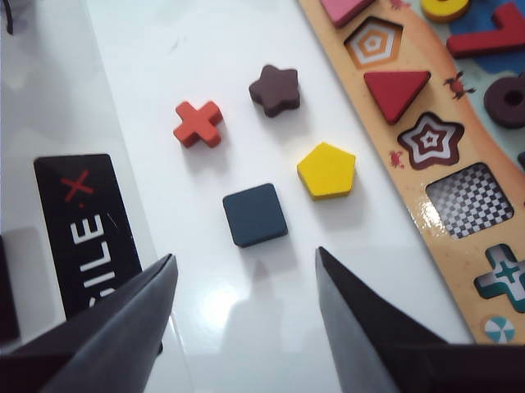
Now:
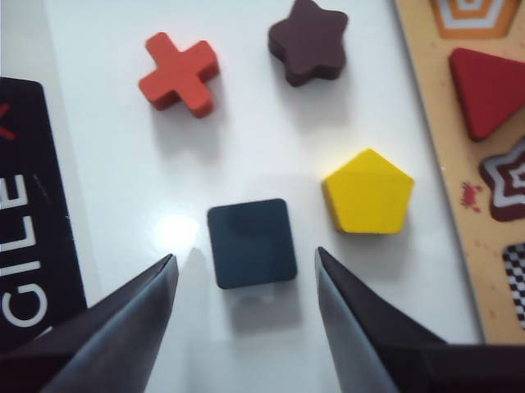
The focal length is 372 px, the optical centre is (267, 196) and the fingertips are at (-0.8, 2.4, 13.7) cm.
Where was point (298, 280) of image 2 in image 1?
[290, 235]
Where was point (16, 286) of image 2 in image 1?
[99, 291]
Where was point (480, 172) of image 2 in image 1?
[399, 142]
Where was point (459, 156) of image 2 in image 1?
[384, 136]
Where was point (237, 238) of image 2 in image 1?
[243, 211]
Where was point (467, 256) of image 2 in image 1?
[403, 197]
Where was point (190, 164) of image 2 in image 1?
[210, 176]
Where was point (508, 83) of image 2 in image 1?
[401, 85]
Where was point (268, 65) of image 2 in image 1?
[253, 109]
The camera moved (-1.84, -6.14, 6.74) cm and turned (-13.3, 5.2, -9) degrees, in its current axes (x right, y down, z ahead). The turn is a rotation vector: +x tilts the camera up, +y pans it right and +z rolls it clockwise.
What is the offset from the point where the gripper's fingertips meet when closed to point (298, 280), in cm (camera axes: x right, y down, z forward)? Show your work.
Match in image 1: (290, 235)
Lens distortion: small
With the camera's turn undone = (290, 235) rotated by (13.3, -5.2, 9) degrees = (257, 149)
Shift in y = 149 − 280 = -131 px
Pixels from centre = 149 − 196 = -47 px
Depth = (focal length × move down − pixels from centre × move ahead) / shift = (372 × (-6.14) − (-47) × 6.74) / (-131) = (-2284.08 − (-316.78)) / (-131) = -1967.3 / (-131) = 15.0 cm
Right of the camera = (x − centre x) × depth / focal length = (298 − 267) × 15.0 / 372 = 1.2 cm
Down from the camera = (y − centre y) × depth / focal length = (280 − 196) × 15.0 / 372 = 3.4 cm
Offset = (right, down, depth) − fingertips = (1.2, 3.4, 15.0) − (-0.8, 2.4, 13.7) = (2.0, 1.0, 1.3) cm
Between the fingers? maybe
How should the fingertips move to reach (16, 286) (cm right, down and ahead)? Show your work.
Match in image 1: (99, 291)
Lens distortion: small
With the camera's turn undone = (99, 291) rotated by (13.3, -5.2, 9) degrees = (55, 175)
Shift in y = 175 − 286 = -111 px
Pixels from centre = 175 − 196 = -21 px
Depth = (focal length × move down − pixels from centre × move ahead) / shift = (372 × (-6.14) − (-21) × 6.74) / (-111) = (-2284.08 − (-141.54)) / (-111) = -2142.54 / (-111) = 19.3 cm
Right of the camera = (x − centre x) × depth / focal length = (16 − 267) × 19.3 / 372 = -13.0 cm
Down from the camera = (y − centre y) × depth / focal length = (286 − 196) × 19.3 / 372 = 4.7 cm
Offset = (right, down, depth) − fingertips = (-13.0, 4.7, 19.3) − (-0.8, 2.4, 13.7) = (-12.2, 2.3, 5.6) cm
Between the fingers? no
